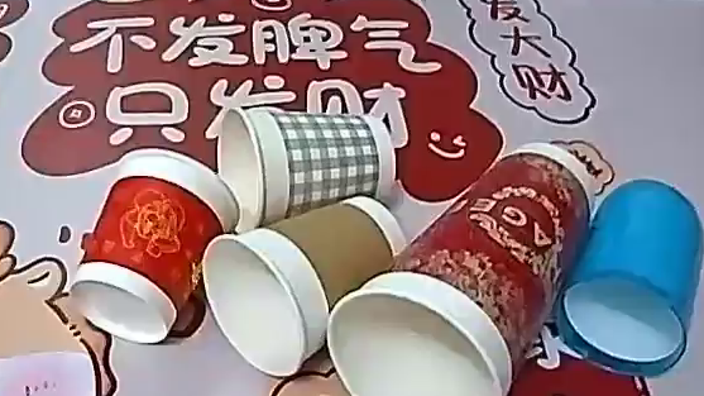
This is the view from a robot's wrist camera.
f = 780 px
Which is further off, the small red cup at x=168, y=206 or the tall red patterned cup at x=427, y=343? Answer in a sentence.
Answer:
It's the small red cup.
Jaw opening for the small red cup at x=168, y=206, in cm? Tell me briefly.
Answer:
5.7cm
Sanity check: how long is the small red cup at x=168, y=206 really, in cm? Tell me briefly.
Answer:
Estimated 9.8cm.
